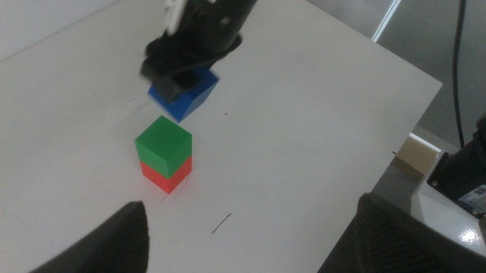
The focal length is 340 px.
Query: Tell me the sideways distance I'd have to cover to line up with the green cube. Answer in centimeters. Roughly is fine.
Result: 10 cm left, approximately.
